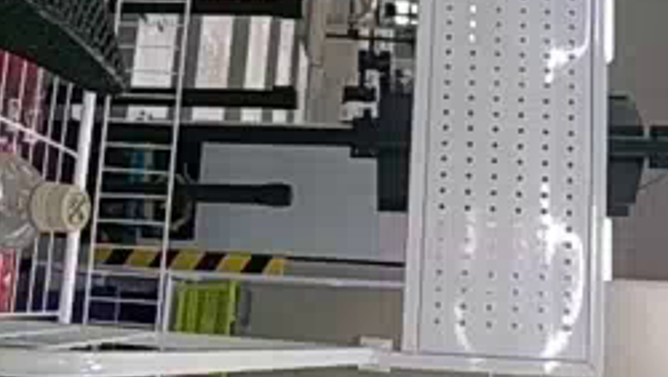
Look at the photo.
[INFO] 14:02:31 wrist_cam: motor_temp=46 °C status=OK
Estimate depth: the spot at pixel x=327, y=292. 2.19 m
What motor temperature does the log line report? The log line reports a motor temperature of 46 °C.
Which one's further back, the cream cap at x=62, y=207 or the spot at pixel x=209, y=233? the spot at pixel x=209, y=233
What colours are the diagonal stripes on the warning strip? The stripes are yellow and black.
Tell me the distance between the camera and the side rail at x=129, y=359. 0.35 m
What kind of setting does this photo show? Indoors, with white wire racks
For the spot at pixel x=522, y=217 and the spot at pixel x=191, y=239, whose distance to the camera is larger? the spot at pixel x=191, y=239
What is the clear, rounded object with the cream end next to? A white wire rack
